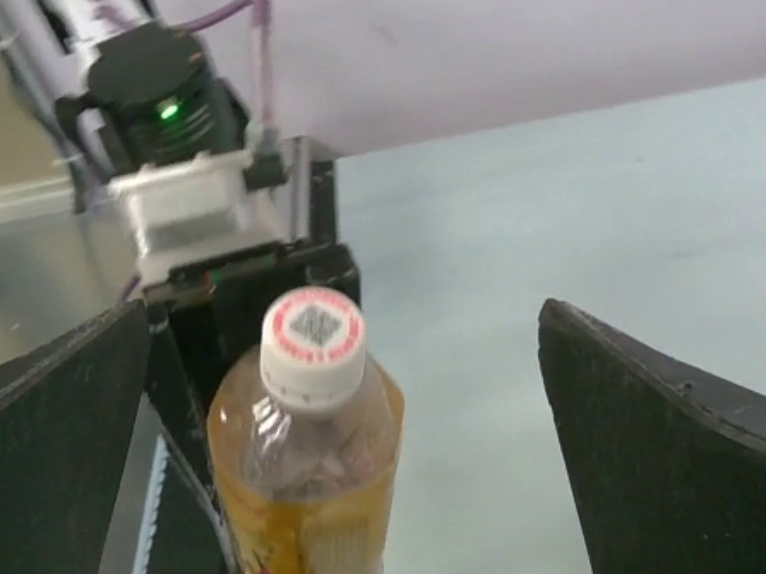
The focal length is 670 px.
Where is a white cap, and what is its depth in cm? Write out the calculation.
Pixel: (314, 328)
Edges: (313, 287), (313, 410)
Size in the image = 410 - 287 = 123 px
Physical size ~ 3.6 cm
Depth = focal length * physical size / size in the image = 670 * 3.6 / 123 = 19.6 cm
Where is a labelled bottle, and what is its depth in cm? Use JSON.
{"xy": [307, 413], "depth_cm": 19.7}
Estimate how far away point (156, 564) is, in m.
0.493
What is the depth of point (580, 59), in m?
0.792
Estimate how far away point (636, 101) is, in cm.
77.9
